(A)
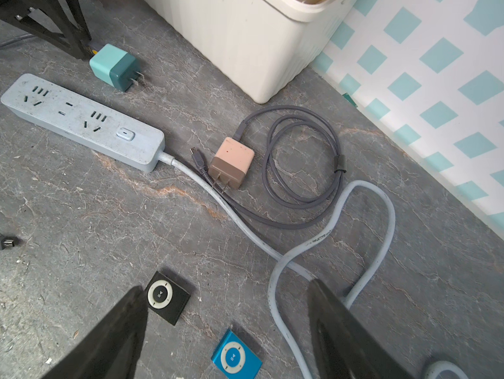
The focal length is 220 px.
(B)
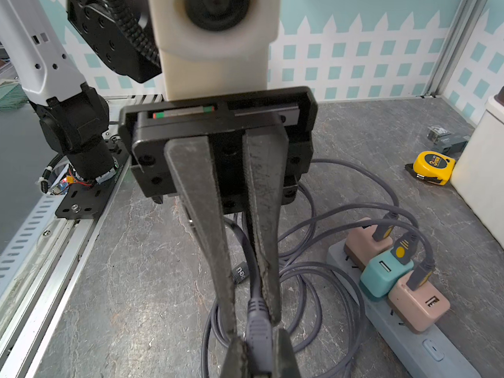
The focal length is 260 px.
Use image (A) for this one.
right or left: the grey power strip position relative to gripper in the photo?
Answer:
left
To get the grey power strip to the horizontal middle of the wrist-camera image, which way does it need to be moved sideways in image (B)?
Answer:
left
